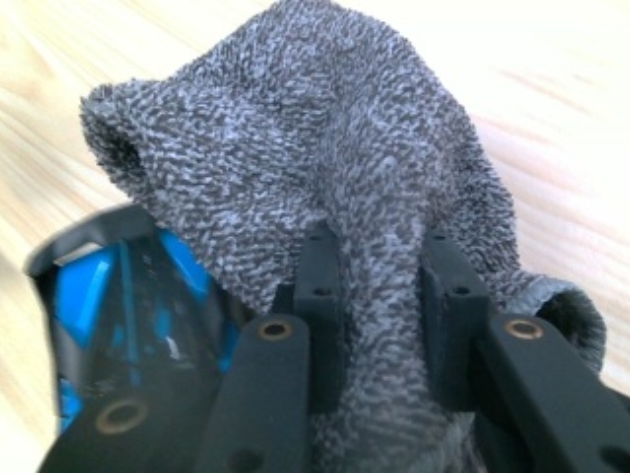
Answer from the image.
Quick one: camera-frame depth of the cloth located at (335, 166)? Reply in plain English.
From where the picture was taken, the cloth located at (335, 166) is about 89mm away.
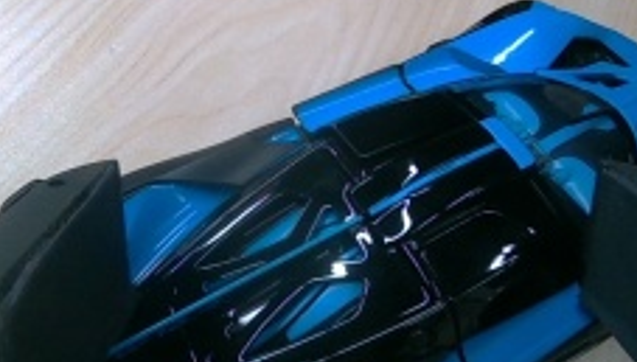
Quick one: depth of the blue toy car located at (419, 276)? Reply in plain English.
From where the picture was taken, the blue toy car located at (419, 276) is about 96mm away.
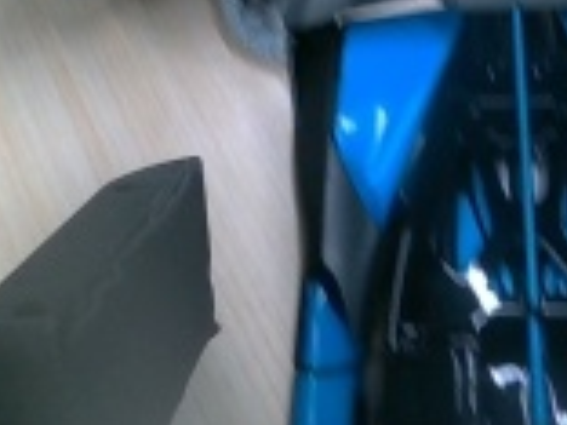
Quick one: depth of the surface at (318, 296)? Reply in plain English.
From where the picture was taken, the surface at (318, 296) is about 108mm away.
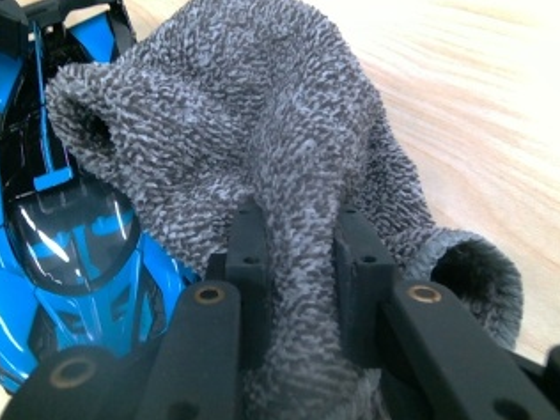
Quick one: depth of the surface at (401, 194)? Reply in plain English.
From where the picture was taken, the surface at (401, 194) is about 107mm away.
